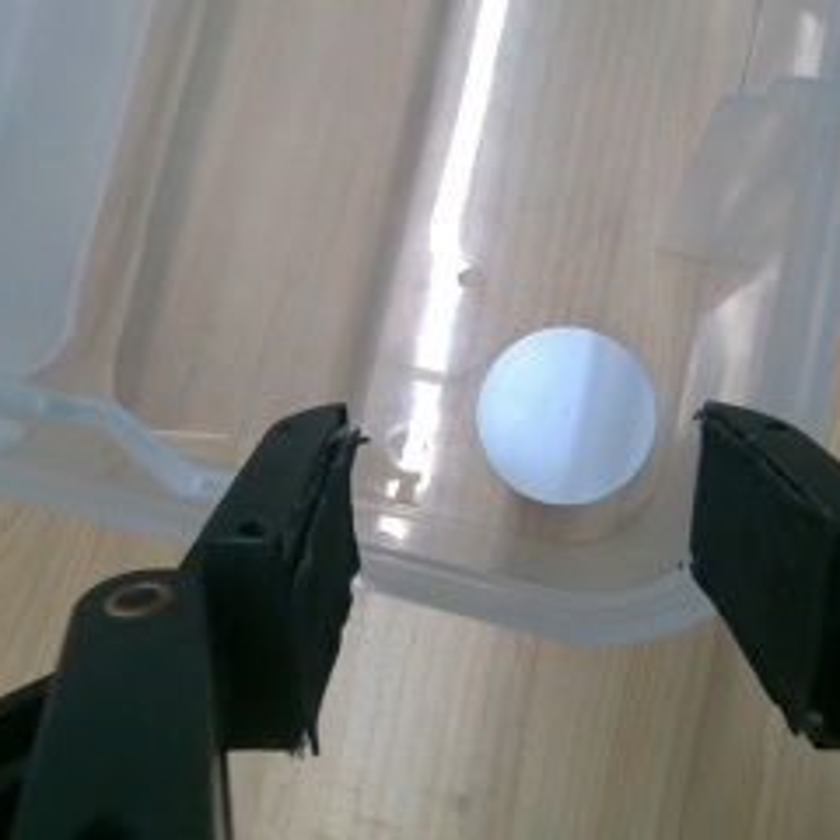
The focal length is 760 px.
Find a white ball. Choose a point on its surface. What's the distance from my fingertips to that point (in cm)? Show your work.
Where the fingertips would meet: at (509, 471), depth ≈ 11.4 cm
White ball: at (568, 414), depth ≈ 22.3 cm
Forward = object depth - fingertip depth = 22.3 - 11.4 = 10.9 cm
Right of the fingertips ≈ 2.7 cm
Down from the fingertips ≈ -0.9 cm
Total distance = √(forward² + right² + down²) = √(10.9² + 2.7² + (-0.9)²) = 11.3 cm
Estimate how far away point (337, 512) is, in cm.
9.0
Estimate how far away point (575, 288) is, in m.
0.227
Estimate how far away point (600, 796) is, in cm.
21.4
